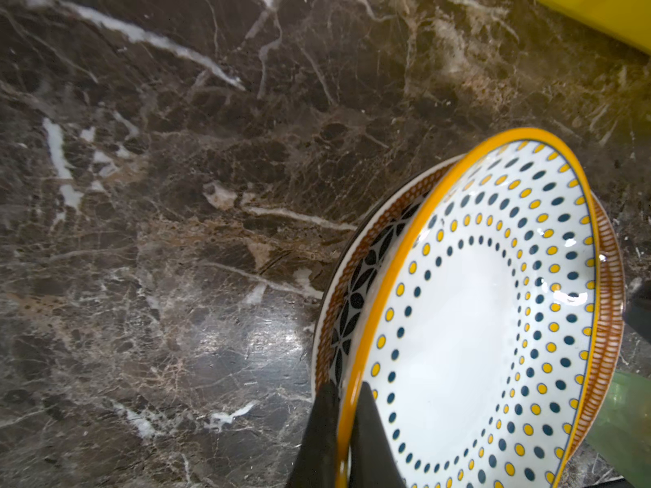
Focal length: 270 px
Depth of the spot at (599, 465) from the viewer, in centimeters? 24.8cm
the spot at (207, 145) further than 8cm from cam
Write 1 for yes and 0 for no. 1
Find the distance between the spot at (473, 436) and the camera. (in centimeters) 16.3cm
